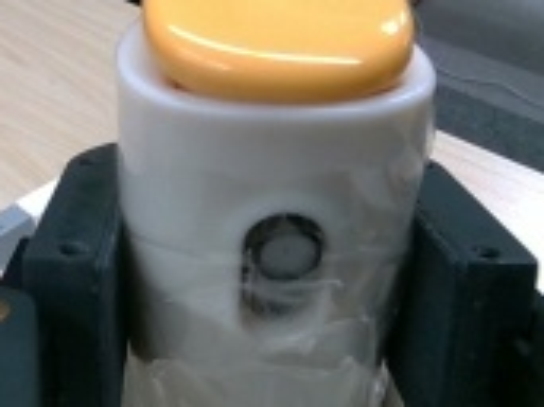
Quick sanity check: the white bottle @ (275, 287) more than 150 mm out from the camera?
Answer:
Nope.
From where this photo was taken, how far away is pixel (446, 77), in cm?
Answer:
175.3 cm.
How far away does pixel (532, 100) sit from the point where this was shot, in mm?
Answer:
1696 mm.
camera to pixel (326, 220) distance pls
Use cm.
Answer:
6.5 cm.
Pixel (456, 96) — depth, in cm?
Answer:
169.0 cm.
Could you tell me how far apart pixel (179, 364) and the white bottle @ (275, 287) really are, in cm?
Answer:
1.5 cm.
